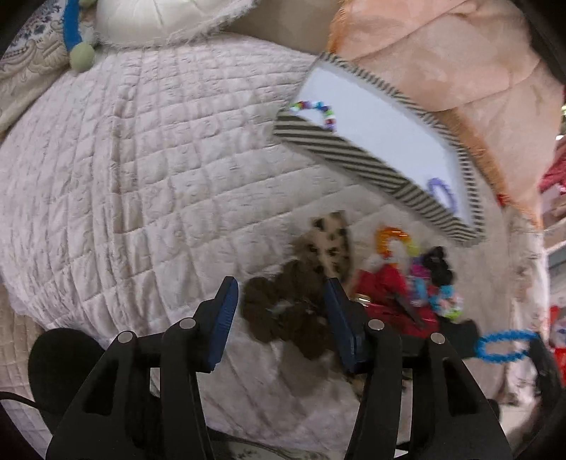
| the surface at (x=161, y=146) distance to camera (inches) | 7.0 |
| the surface at (x=301, y=61) camera distance (inches) | 12.1 |
| 3D dist the surface at (x=368, y=70) to the surface at (x=417, y=327) (inches) | 17.8 |
| range the surface at (x=301, y=61) to the surface at (x=172, y=214) (inches) | 14.0 |
| the surface at (x=417, y=327) camera range (inches) | 5.8 |
| the surface at (x=195, y=104) vs the surface at (x=172, y=214) closest | surface at (x=172, y=214) |
| the surface at (x=445, y=131) depth estimate (inches) | 12.0 |
